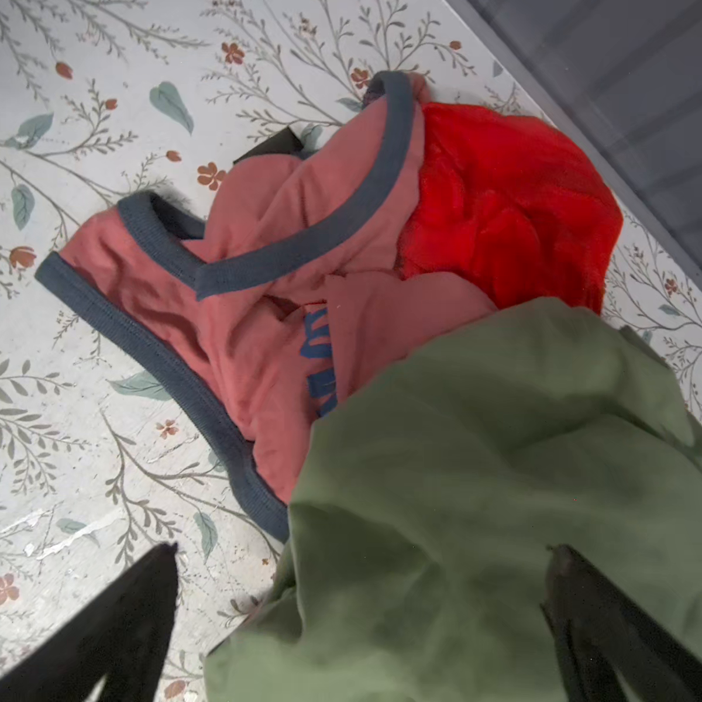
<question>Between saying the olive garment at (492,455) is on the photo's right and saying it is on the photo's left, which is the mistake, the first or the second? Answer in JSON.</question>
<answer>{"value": "the second"}</answer>
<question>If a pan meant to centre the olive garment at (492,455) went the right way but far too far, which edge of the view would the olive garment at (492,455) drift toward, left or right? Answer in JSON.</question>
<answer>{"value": "left"}</answer>
